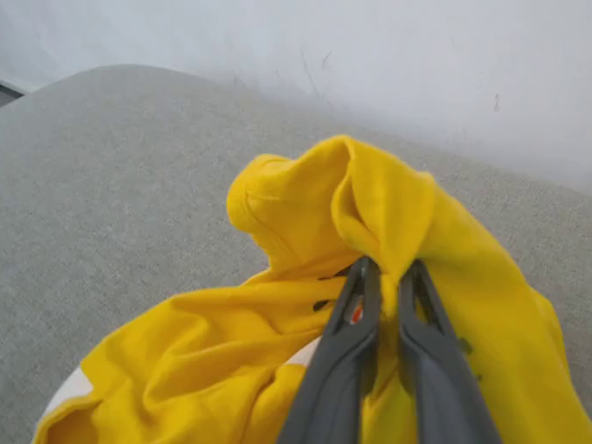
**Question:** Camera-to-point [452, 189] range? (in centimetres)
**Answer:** 31.6 cm

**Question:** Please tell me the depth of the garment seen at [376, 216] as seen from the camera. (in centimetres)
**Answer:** 9.8 cm

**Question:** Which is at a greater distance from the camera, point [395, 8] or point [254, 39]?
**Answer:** point [254, 39]

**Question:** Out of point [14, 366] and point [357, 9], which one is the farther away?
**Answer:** point [357, 9]

